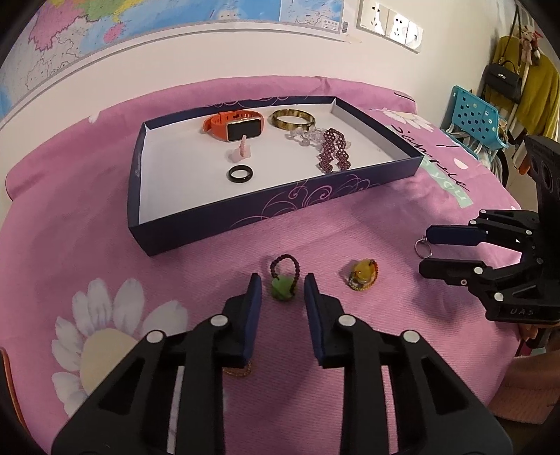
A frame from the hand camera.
depth at the navy tray located at (280,207) = 15.8 cm
the point at (111,158) distance from viewpoint = 20.9 cm
the point at (120,259) depth from viewpoint = 12.5 cm
the orange smartwatch located at (235,126) z distance from camera = 21.7 cm
the point at (319,268) depth beyond the point at (193,312) = 2.8 cm
the point at (403,302) depth (from camera) = 12.7 cm
camera distance the point at (451,188) minus the point at (284,326) = 11.4 cm
3D dist the orange smartwatch located at (235,126) to the navy tray located at (280,207) = 12.4 cm
